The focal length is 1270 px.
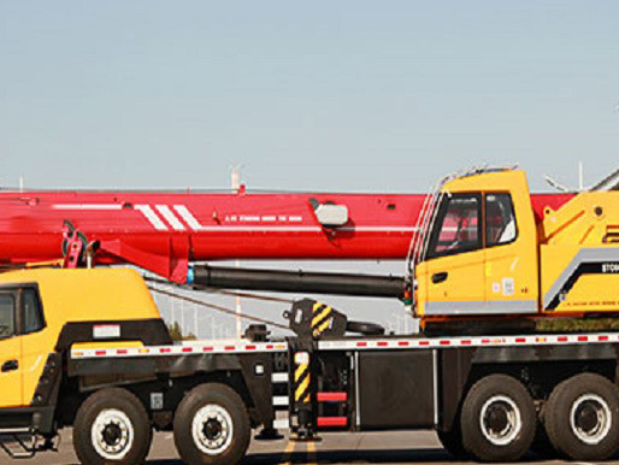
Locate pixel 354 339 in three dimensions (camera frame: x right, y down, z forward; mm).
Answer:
(674, 1593, 18926)

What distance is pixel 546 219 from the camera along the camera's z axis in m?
19.2

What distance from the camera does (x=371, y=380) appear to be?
18.8m

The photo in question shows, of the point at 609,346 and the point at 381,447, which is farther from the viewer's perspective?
the point at 381,447

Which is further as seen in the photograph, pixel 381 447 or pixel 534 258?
pixel 381 447

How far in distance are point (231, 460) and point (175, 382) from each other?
1457mm

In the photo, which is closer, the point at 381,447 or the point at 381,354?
the point at 381,354

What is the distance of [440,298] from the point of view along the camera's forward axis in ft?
61.9

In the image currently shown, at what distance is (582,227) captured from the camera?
19182mm

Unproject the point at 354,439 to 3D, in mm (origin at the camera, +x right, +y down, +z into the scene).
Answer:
(1079, 4928, 30155)

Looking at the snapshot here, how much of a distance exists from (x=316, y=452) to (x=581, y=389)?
6.40 metres

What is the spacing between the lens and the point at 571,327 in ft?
64.6

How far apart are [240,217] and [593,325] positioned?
20.1ft

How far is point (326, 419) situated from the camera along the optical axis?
737 inches

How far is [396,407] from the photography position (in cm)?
1874

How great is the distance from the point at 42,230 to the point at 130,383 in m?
2.94

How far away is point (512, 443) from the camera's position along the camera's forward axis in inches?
729

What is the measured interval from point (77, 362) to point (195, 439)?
2.12 meters

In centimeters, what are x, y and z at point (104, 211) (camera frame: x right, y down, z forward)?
(-321, -33, 1976)

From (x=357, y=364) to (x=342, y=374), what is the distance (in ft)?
0.87

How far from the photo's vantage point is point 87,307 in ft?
61.4
